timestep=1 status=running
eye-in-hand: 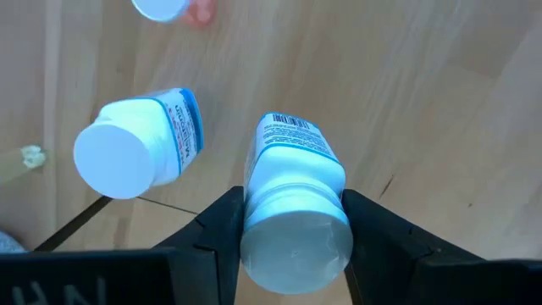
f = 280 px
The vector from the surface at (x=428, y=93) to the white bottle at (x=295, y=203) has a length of 212 mm.
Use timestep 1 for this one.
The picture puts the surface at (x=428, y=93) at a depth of 237 mm.
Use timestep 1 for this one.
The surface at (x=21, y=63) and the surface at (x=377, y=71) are 303 mm apart.
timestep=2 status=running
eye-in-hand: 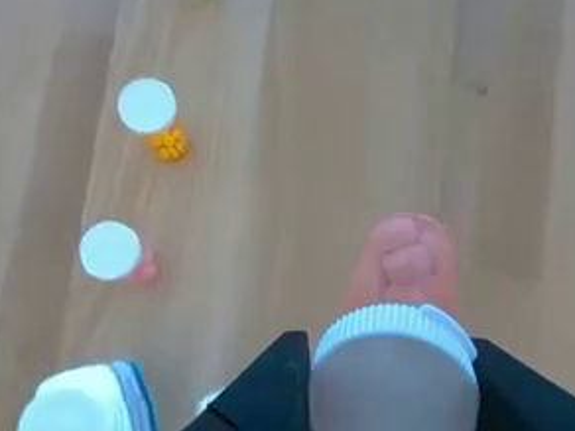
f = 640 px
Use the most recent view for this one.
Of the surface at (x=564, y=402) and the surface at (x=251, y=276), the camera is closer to the surface at (x=564, y=402).
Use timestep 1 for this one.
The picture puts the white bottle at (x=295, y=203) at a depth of 84 mm.
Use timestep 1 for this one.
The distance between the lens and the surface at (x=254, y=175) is 102 mm.
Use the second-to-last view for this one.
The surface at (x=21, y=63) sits 243 mm from the camera.
